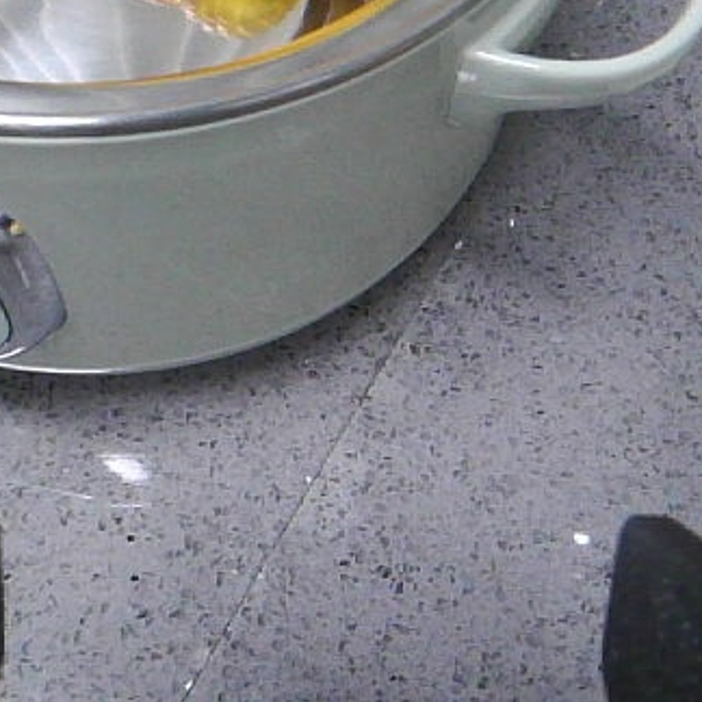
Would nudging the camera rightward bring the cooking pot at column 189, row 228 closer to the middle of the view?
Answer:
No
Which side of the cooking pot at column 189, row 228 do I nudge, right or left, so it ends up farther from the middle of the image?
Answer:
Right
